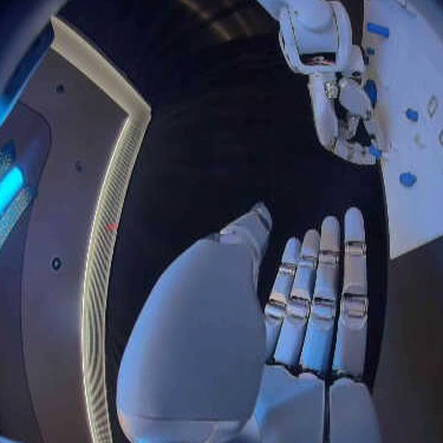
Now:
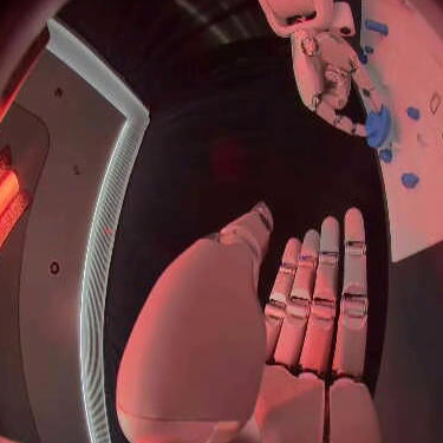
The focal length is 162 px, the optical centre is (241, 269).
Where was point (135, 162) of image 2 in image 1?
[136, 160]
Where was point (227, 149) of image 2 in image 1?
[228, 147]
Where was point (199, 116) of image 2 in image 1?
[200, 114]
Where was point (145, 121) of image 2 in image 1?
[147, 117]
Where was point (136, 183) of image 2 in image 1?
[137, 181]
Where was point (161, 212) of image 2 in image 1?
[162, 209]
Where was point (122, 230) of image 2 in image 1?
[123, 228]
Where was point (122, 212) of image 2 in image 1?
[123, 209]
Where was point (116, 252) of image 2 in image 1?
[117, 250]
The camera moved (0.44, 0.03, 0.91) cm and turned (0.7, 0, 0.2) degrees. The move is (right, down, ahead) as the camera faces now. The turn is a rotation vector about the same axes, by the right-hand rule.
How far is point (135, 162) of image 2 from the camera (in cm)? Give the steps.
In image 1: (136, 160)
Lens distortion: too large to triangulate
Estimated depth ≈ 123.8 cm
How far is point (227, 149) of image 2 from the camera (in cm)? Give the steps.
In image 1: (228, 147)
Lens distortion: too large to triangulate
Estimated depth ≈ 86.2 cm
